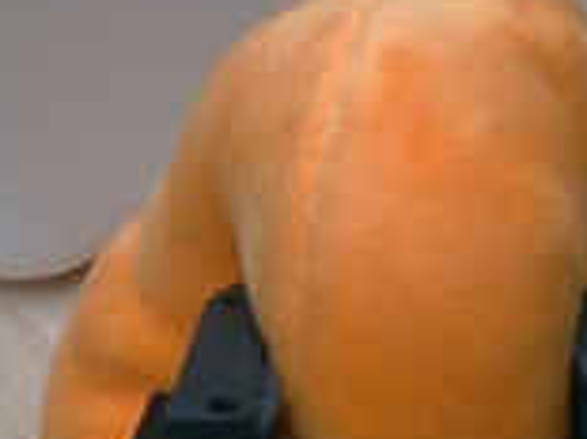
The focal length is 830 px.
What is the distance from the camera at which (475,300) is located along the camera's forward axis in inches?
2.89

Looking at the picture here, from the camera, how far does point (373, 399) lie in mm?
74

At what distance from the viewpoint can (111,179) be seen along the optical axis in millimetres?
253

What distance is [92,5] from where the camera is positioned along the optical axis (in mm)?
218

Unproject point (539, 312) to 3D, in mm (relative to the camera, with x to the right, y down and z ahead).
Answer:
(23, 9, 76)

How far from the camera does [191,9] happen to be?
0.24m

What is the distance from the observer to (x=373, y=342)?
7.4cm

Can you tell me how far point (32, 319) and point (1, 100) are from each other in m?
0.07

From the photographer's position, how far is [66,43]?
0.717ft

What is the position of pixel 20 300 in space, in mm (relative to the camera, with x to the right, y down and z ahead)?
(-85, 26, 261)

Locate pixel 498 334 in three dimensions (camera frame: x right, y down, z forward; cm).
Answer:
(1.9, 1.1, 7.4)

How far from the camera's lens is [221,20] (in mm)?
252

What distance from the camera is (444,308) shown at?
0.07m
